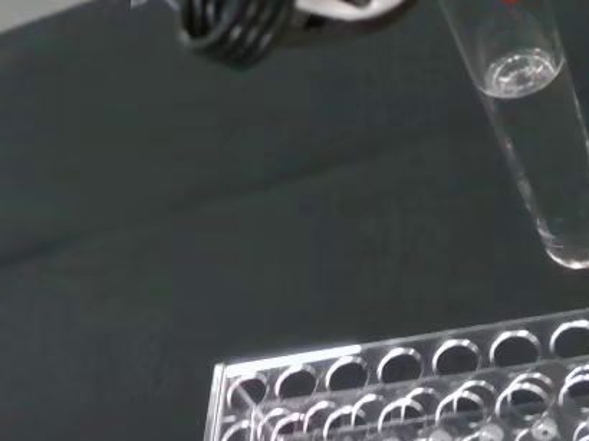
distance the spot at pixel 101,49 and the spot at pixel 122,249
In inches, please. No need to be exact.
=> 10 in
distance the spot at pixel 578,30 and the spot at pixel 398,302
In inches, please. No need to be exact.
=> 9 in
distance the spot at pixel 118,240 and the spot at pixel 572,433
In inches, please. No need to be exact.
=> 13 in
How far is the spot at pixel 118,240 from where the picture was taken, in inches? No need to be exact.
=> 24 in
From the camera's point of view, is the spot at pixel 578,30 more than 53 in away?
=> no
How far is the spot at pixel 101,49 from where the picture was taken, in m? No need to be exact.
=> 0.78 m
